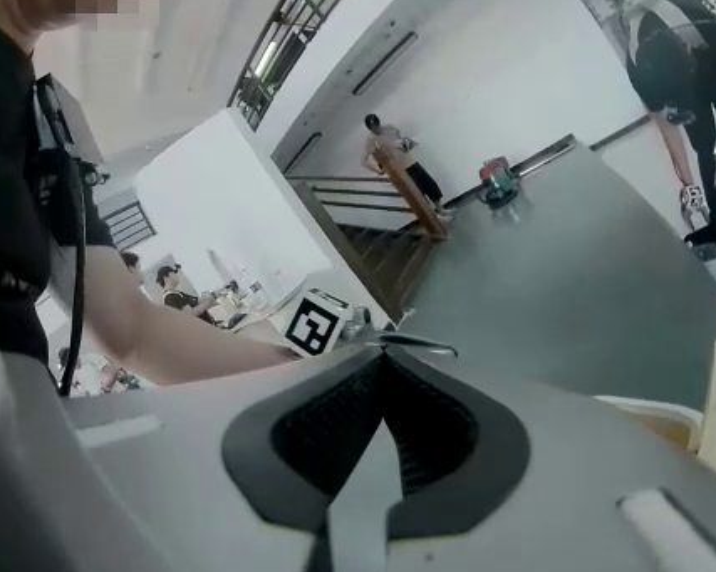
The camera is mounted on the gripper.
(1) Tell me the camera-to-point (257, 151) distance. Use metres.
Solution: 1.99 m
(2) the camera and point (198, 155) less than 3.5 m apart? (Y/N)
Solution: Y
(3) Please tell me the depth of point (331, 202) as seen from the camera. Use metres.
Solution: 4.94 m
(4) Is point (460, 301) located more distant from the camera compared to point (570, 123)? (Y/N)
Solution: N
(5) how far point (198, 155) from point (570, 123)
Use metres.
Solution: 5.31 m
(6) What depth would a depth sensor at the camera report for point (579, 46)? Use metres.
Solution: 1.77 m
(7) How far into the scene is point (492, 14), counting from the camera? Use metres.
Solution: 2.08 m
